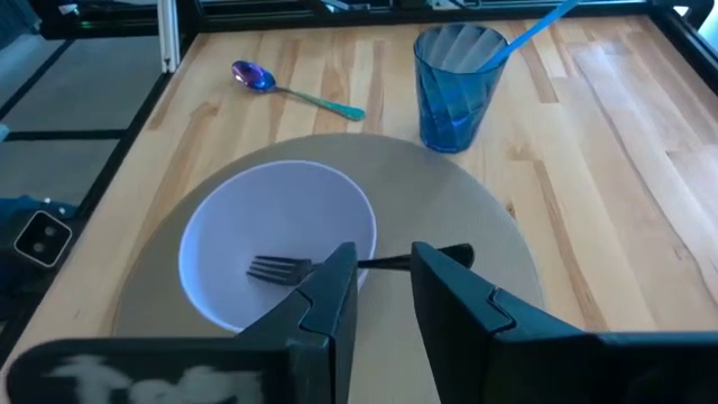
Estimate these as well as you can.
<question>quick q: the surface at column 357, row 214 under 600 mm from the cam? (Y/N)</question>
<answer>Y.</answer>
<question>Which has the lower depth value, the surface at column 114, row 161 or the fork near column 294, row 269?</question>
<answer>The fork near column 294, row 269 sits closer.</answer>
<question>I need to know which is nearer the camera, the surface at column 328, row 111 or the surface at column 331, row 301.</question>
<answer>The surface at column 331, row 301, by the look of it.</answer>
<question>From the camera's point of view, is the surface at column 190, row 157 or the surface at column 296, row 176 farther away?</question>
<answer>The farther one is the surface at column 190, row 157.</answer>
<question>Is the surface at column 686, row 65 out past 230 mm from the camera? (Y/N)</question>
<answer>Y.</answer>
